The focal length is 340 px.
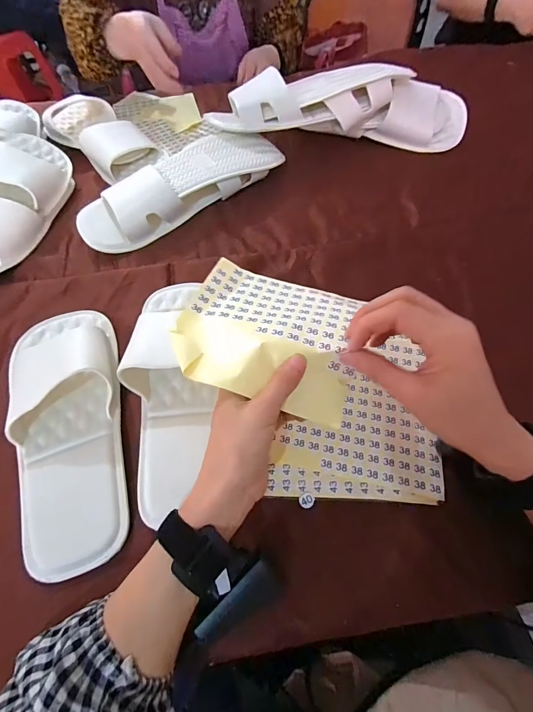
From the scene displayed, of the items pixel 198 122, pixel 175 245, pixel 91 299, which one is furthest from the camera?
pixel 198 122

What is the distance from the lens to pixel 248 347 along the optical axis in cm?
28.6

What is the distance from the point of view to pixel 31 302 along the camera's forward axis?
43.4 cm

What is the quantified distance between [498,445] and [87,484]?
33.4 centimetres

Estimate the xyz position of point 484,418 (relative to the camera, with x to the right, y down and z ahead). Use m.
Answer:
(0.148, 0.043, 0.233)

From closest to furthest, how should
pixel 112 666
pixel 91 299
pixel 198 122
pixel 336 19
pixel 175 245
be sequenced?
pixel 112 666, pixel 91 299, pixel 175 245, pixel 198 122, pixel 336 19

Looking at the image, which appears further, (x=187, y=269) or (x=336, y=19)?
(x=336, y=19)

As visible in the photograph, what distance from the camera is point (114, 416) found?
0.350m

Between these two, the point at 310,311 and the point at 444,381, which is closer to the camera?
the point at 444,381

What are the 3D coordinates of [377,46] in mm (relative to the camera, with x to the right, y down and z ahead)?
(370, -1026, 1138)

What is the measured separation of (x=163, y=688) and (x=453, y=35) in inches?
58.46

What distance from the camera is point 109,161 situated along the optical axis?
0.543 meters

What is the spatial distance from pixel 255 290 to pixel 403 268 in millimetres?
225

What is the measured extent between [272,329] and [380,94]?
48.0 centimetres

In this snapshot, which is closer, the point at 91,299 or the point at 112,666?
the point at 112,666

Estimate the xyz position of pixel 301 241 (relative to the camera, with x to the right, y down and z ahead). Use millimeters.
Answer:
(49, -161, 482)

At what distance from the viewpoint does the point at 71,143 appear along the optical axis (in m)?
0.607

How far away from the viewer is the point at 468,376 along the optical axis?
0.730ft

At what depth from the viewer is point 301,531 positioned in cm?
29.4

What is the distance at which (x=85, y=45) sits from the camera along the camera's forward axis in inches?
24.45

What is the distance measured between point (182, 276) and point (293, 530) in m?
0.334

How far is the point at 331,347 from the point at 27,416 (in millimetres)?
306

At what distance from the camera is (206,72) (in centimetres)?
84.0
